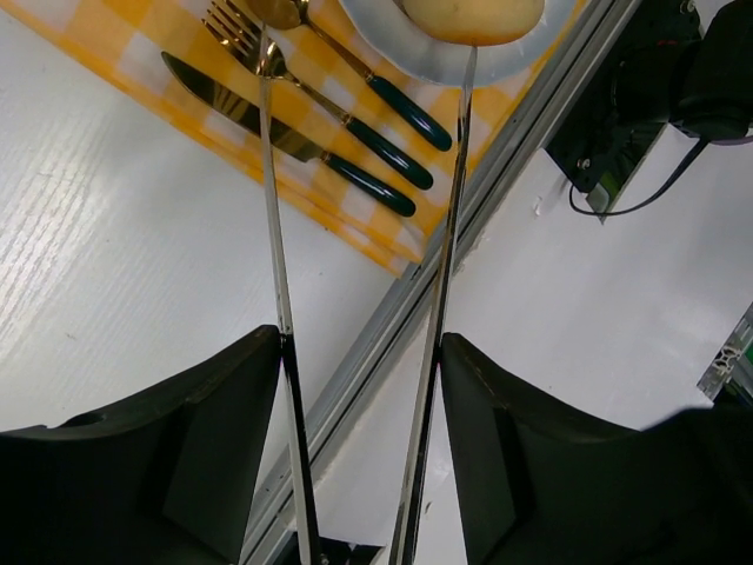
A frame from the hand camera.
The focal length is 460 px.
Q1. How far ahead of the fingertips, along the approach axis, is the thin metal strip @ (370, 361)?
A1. 0.124 m.

